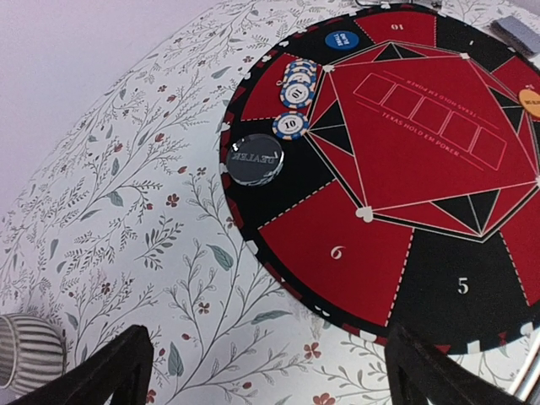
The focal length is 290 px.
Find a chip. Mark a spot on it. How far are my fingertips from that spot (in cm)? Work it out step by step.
Where the fingertips would meet: at (268, 344), depth ≈ 9.4 cm
Chip: at (289, 126), depth ≈ 30.6 cm
Ahead = object depth - fingertip depth = 30.6 - 9.4 = 21.2 cm
Right of the fingertips ≈ 2.4 cm
Down from the fingertips ≈ -13.1 cm
Straight-line distance = √(ahead² + right² + down²) = √(21.2² + 2.4² + (-13.1)²) = 25.0 cm
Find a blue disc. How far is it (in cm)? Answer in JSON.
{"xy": [340, 40], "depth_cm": 36.0}
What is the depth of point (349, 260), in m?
0.232
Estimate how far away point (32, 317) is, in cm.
23.7
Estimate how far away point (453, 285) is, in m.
0.199
